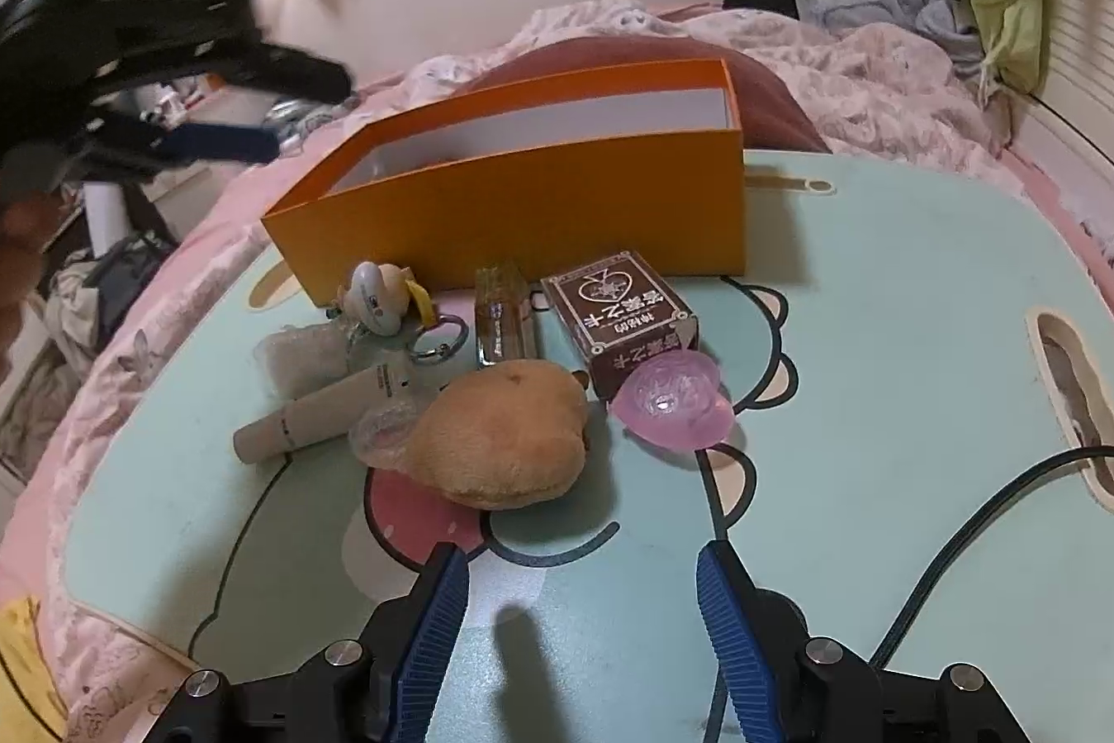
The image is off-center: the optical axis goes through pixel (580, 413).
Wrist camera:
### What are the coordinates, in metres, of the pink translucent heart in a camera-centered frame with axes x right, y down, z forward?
(0.026, -0.006, 0.148)

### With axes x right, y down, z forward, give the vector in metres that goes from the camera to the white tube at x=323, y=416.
(-0.103, -0.002, 0.185)

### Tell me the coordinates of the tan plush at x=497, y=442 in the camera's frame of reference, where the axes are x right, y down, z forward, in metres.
(-0.022, 0.006, 0.132)

